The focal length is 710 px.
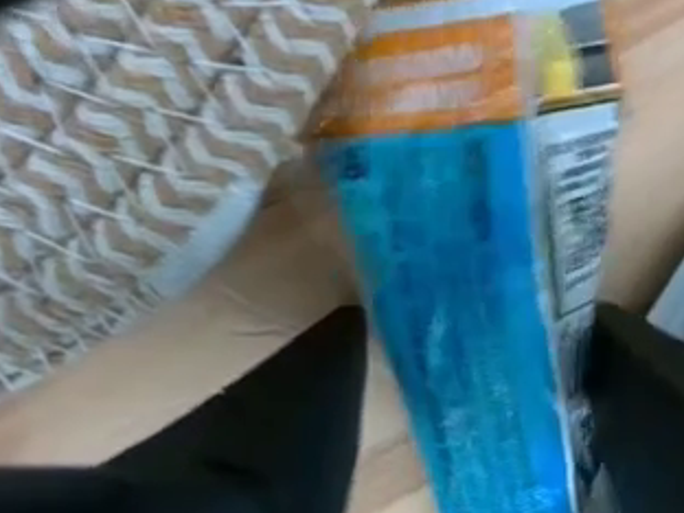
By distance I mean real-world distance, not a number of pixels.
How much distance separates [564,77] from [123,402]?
0.07 metres

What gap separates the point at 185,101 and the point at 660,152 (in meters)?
0.06

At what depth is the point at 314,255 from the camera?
94 mm

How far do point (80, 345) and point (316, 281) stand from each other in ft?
0.10

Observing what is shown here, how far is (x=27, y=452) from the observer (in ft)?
0.34

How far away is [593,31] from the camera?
73 mm

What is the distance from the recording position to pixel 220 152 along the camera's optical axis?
0.239 ft

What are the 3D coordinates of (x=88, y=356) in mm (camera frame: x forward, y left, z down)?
(96, 32, 13)

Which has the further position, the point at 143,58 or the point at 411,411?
the point at 411,411

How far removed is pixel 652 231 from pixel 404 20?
0.166ft

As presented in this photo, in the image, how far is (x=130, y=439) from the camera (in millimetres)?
104

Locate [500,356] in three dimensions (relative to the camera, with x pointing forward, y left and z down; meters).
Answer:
(0.087, -0.020, 0.012)

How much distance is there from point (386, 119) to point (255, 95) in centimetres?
1.4

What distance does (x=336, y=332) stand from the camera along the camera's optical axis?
0.309 ft

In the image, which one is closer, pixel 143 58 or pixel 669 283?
pixel 143 58

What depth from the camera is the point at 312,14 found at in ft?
0.22

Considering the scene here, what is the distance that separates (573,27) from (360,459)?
0.07 m

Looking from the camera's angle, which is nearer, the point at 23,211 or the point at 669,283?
the point at 23,211

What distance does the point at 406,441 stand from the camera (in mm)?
114

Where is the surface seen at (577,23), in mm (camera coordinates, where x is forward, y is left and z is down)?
(72, -25, -25)

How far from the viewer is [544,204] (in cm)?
7.8
